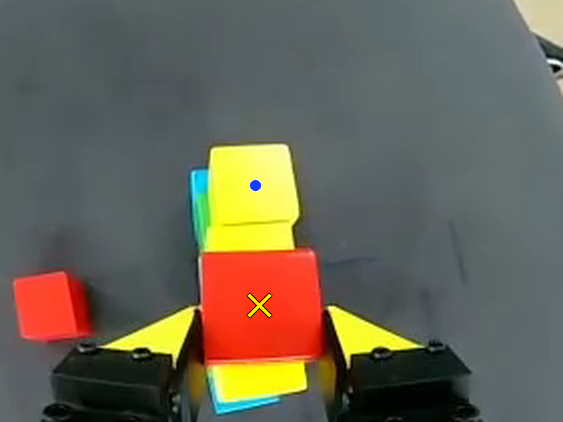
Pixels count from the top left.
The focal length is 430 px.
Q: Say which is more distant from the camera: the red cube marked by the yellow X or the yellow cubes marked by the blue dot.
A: the yellow cubes
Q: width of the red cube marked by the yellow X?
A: about 3.2cm
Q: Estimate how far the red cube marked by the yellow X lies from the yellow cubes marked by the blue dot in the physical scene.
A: about 5.3cm
